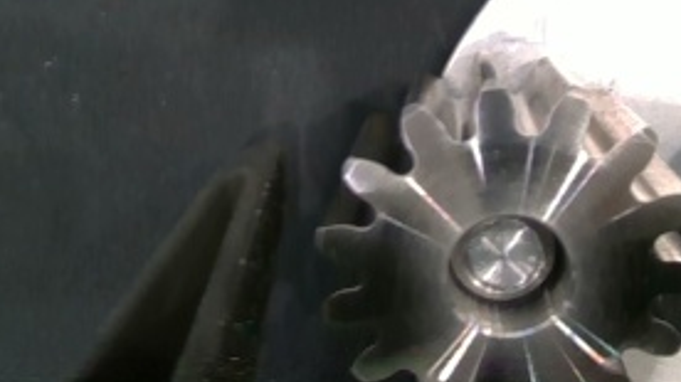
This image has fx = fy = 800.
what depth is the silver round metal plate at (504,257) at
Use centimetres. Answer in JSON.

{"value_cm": 11}

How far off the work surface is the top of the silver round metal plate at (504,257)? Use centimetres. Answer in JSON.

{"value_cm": 4}

